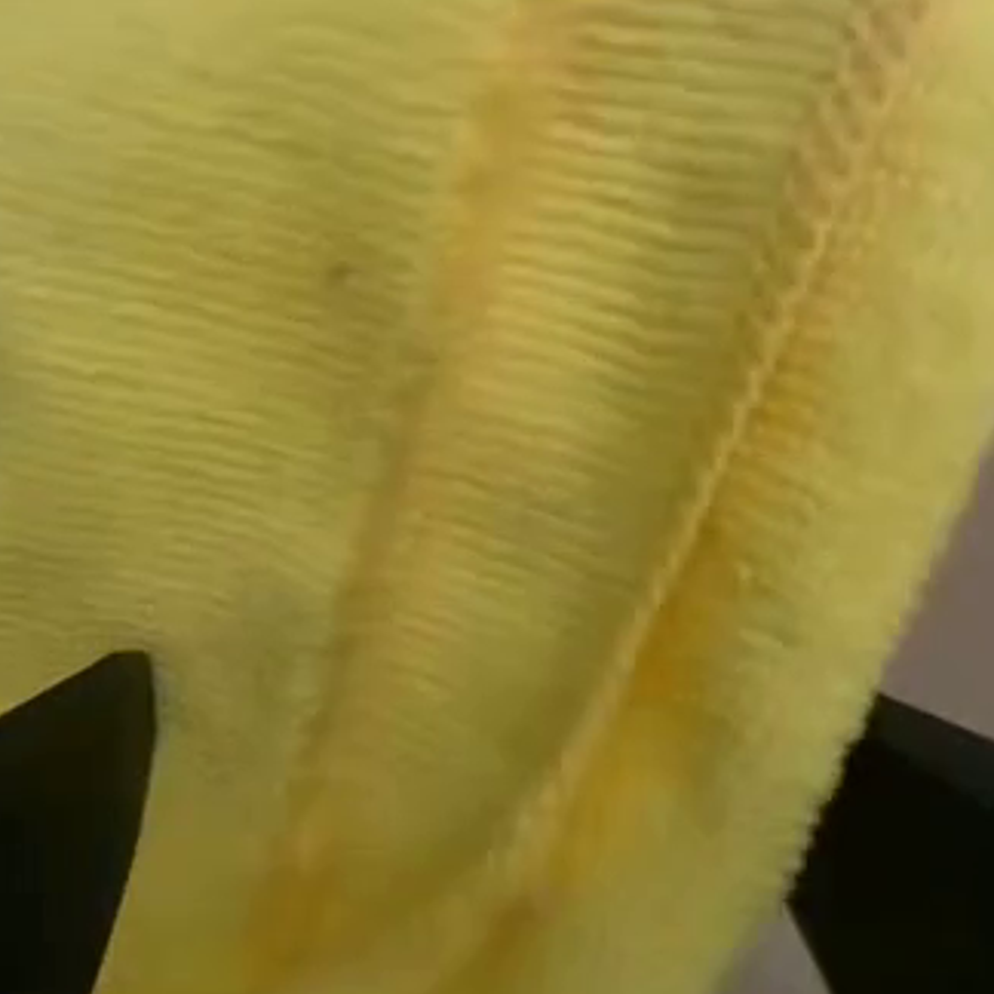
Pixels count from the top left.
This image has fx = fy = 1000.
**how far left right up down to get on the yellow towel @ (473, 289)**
Right: 0.2 cm / up: 4.2 cm

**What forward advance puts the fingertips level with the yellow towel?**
About 1.0 cm

